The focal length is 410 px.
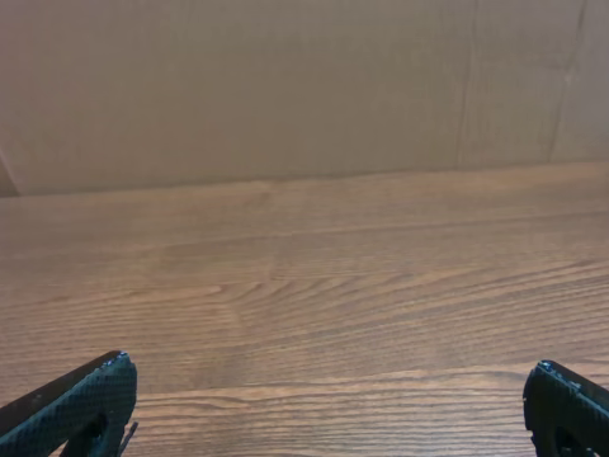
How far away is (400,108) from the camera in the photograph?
56.6cm

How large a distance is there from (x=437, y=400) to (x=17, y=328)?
1.177ft

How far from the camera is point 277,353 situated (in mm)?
323

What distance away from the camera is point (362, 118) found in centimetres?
57.3

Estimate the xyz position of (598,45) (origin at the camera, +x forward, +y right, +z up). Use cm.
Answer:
(52.2, 39.4, 24.6)

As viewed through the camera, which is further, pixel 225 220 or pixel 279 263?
pixel 225 220

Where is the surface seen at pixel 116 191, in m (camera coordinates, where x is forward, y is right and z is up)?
(0.627, -0.276, 0.055)

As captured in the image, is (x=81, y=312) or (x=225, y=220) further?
(x=225, y=220)

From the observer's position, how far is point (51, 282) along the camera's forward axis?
434mm

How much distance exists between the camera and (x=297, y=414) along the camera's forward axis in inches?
10.85

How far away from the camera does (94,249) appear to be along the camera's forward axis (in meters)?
0.485

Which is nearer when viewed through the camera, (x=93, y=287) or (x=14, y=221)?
(x=93, y=287)

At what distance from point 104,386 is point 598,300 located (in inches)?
15.50

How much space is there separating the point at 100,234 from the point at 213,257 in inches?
6.41

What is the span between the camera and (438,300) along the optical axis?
0.361m

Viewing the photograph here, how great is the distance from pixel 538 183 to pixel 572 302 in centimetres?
25.6

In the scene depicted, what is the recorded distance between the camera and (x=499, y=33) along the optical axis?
51.5 centimetres

